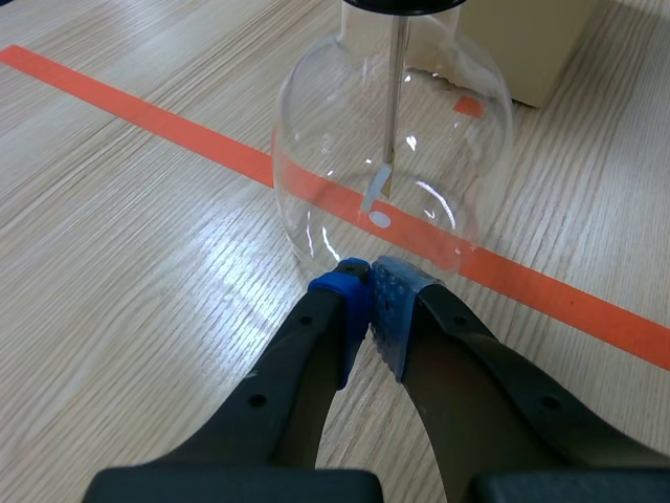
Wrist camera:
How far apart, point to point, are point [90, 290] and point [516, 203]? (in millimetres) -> roughly 214 mm
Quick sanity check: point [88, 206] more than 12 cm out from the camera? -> yes
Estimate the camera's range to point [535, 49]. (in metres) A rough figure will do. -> roughly 0.23 m
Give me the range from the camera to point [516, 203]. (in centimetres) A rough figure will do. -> roughly 21 cm
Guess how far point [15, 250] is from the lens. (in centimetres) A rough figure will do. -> roughly 20 cm
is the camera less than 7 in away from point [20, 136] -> no
